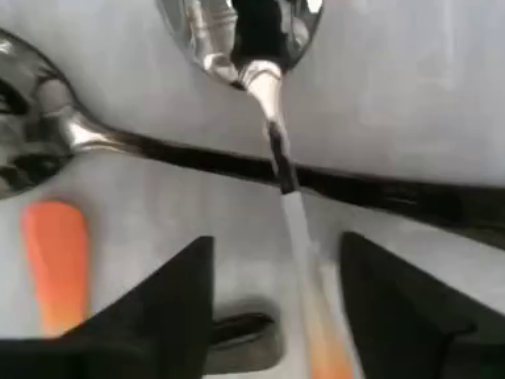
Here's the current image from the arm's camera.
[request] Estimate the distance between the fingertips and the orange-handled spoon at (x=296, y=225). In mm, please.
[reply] 10 millimetres
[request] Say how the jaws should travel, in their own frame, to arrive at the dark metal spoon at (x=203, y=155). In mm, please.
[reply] 17 millimetres left, then 24 millimetres up, then 6 millimetres forward
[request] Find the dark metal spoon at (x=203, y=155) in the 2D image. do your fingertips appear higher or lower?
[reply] Lower
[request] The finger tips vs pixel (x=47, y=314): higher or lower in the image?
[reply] Higher
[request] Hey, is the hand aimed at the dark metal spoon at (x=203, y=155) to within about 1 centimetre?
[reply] No
